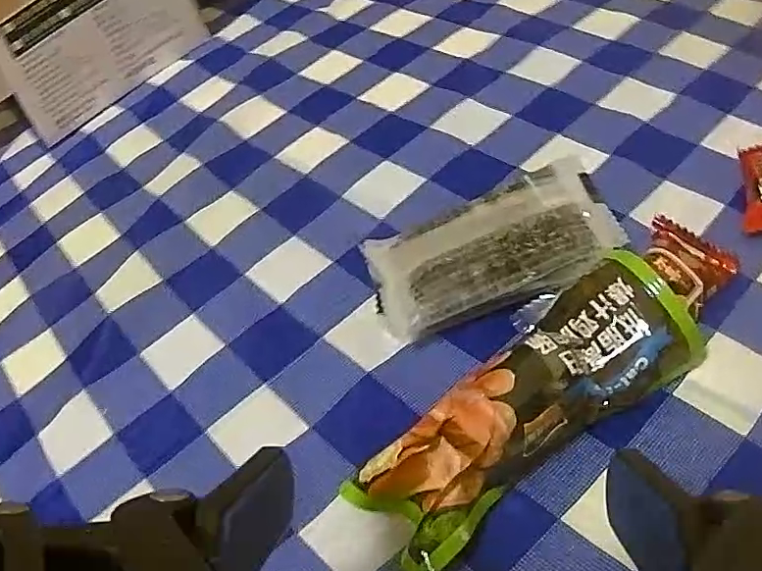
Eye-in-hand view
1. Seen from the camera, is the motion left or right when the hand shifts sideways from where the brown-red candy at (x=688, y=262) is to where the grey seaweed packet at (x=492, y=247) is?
left
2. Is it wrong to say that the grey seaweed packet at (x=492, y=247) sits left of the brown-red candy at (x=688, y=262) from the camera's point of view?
no
